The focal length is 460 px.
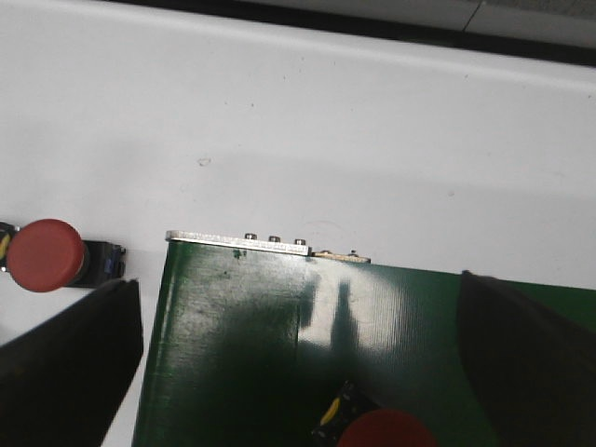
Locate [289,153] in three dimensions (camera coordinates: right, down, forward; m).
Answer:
(-0.007, -0.037, 0.337)

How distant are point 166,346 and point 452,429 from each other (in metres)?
0.15

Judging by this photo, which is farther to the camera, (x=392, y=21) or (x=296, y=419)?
(x=392, y=21)

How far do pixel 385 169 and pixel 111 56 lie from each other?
22.4cm

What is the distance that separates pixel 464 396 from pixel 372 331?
0.06m

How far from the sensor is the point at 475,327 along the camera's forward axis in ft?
0.32

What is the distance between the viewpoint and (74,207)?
0.32 metres

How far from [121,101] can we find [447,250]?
10.27 inches

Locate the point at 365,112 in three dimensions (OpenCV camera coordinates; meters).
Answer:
(0.051, -0.069, 0.347)

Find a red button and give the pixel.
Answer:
(386, 430)

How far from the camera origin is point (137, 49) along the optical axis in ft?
1.16

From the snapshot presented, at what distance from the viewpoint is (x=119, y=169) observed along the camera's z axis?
1.074ft

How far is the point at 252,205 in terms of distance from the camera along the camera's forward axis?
0.33 m

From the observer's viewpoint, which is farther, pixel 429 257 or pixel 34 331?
pixel 429 257

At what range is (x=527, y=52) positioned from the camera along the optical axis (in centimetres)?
36.3

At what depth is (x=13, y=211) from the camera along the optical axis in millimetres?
316

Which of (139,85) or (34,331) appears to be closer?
(34,331)

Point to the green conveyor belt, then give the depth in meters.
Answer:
(241, 354), 0.236 meters

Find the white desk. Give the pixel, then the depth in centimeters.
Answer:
[327, 130], 34.2 centimeters

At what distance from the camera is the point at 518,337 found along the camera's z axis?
83 millimetres
